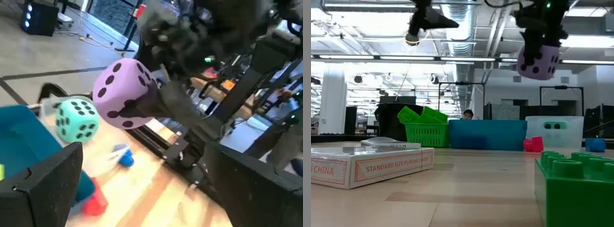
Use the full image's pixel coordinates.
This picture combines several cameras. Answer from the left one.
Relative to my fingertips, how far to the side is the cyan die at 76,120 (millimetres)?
left by 126 mm
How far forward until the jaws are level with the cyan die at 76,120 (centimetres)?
32.6 cm
